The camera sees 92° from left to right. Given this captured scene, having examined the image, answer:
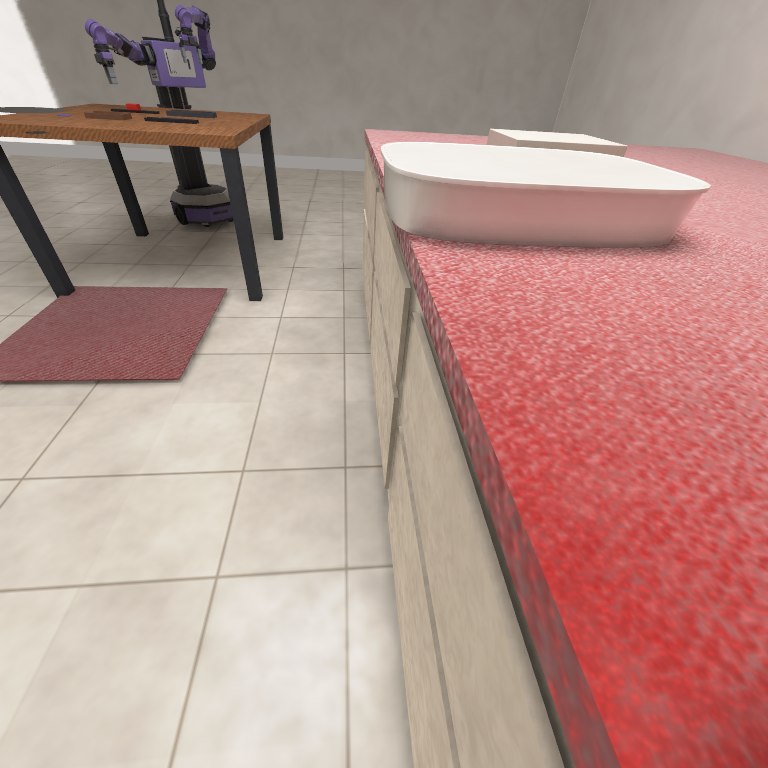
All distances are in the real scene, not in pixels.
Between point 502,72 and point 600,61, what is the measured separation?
9.293ft

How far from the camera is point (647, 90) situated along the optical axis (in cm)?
290.3

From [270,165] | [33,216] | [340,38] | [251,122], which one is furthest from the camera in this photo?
[340,38]

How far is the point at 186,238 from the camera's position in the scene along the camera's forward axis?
2995 mm

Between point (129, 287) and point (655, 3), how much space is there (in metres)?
4.35

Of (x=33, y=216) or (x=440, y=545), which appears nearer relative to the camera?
(x=440, y=545)

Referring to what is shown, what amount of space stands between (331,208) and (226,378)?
285.6cm

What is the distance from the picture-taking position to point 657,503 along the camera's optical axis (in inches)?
11.06

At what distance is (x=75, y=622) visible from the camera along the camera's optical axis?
93.6 cm

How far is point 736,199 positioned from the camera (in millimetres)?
1167

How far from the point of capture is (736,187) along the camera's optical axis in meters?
1.33

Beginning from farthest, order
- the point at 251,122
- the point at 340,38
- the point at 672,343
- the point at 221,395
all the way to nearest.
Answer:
the point at 340,38, the point at 251,122, the point at 221,395, the point at 672,343

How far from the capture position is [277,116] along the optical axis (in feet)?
18.83

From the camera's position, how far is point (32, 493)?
3.938ft

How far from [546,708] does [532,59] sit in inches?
302.35

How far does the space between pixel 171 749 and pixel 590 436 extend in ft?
3.46

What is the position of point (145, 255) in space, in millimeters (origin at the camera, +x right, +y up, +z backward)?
(-1743, 939, -2692)

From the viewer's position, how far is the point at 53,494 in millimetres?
1202

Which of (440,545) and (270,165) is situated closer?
(440,545)

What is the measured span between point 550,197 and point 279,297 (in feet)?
6.33

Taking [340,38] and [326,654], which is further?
[340,38]

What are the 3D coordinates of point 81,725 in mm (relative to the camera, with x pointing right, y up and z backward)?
(-651, -735, -793)

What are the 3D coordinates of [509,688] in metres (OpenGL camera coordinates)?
(0.097, -0.234, -0.283)
